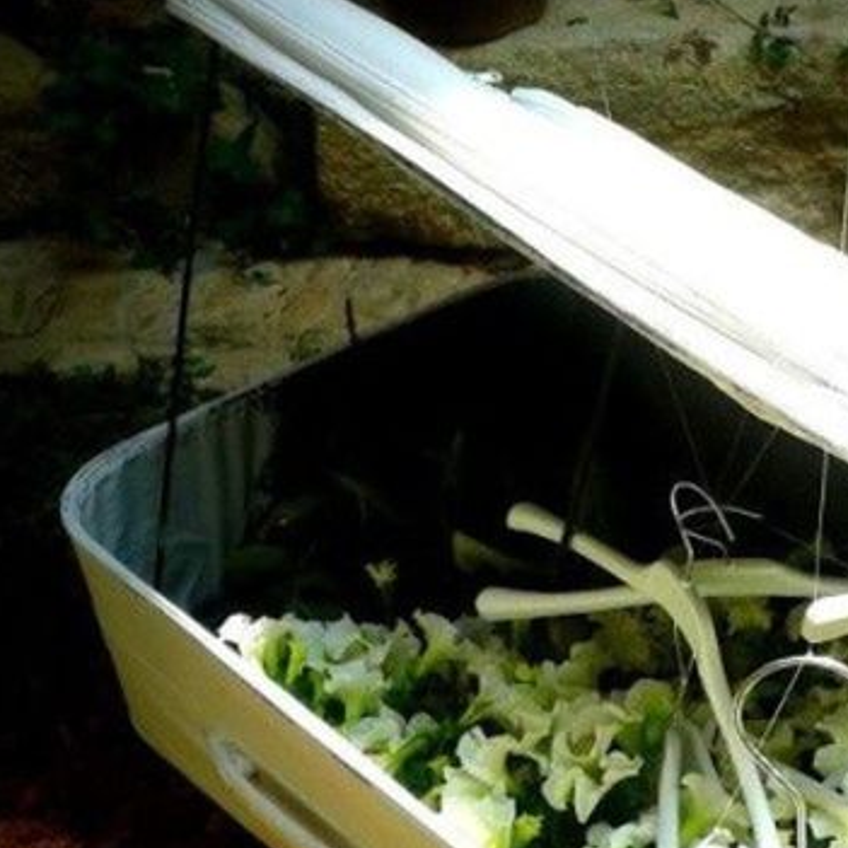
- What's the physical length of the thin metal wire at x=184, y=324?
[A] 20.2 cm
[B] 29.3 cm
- [B]
